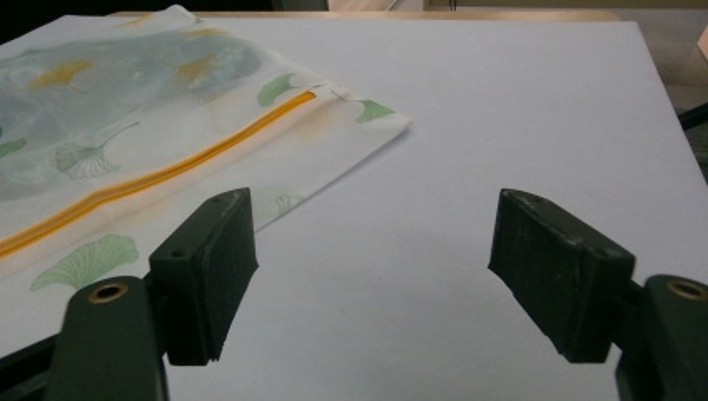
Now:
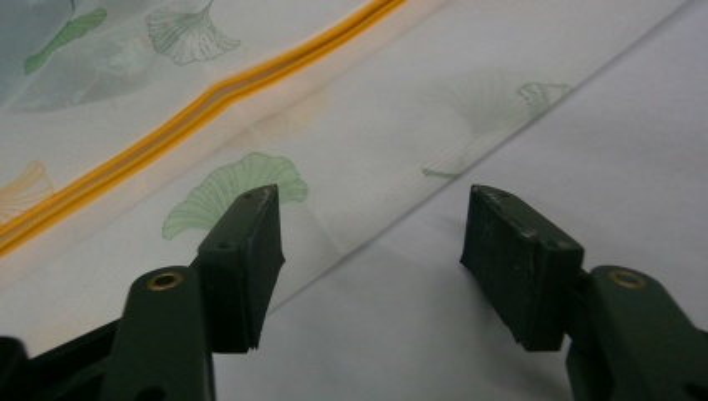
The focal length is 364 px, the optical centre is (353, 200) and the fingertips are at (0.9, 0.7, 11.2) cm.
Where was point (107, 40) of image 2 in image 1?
[23, 160]
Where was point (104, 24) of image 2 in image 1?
[22, 149]
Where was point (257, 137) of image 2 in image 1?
[115, 226]
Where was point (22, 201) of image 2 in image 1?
out of view
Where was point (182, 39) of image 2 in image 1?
[79, 163]
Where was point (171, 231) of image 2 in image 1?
[38, 285]
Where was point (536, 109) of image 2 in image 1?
[283, 209]
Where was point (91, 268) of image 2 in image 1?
out of view
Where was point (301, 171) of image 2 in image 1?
[137, 244]
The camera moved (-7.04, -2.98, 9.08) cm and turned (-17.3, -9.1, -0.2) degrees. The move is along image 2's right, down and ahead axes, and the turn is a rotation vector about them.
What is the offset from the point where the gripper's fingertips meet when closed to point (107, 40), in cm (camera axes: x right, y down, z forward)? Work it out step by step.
Same point in image 1: (23, 160)
Lens distortion: small
Corrected for the turn = (23, 160) rotated by (17.3, 9.1, 0.2) degrees = (96, 53)
Shift in y = 53 - 40 = 13 px
Pixels from centre = 53 - 200 = -147 px
Depth = (focal length · move down - pixels from centre · move ahead) / shift = (364 · (-2.98) - (-147) · 9.08) / 13 = (-1084.72 - (-1334.76)) / 13 = 250.04 / 13 = 19.2 cm
Right of the camera = (x - centre x) · depth / focal length = (107 - 353) · 19.2 / 364 = -13.0 cm
Down from the camera = (y - centre y) · depth / focal length = (40 - 200) · 19.2 / 364 = -8.4 cm
From the fingertips = (right, down, depth) - fingertips = (-13.0, -8.4, 19.2) - (0.9, 0.7, 11.2) = (-13.9, -9.1, 8.0) cm
If I closed now, would that point be between the fingertips? no
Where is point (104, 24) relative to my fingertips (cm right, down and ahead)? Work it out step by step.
Same point in image 1: (22, 149)
Lens distortion: small, but the shift is too small to rely on once the turn is undone
Depth by eye ≈ 19.5 cm
Right of the camera ≈ -13.5 cm
Down from the camera ≈ -9.5 cm
From the fingertips = (right, down, depth) - fingertips = (-13.5, -9.5, 19.5) - (0.9, 0.7, 11.2) = (-14.4, -10.2, 8.3) cm
If I closed now, would that point be between the fingertips? no
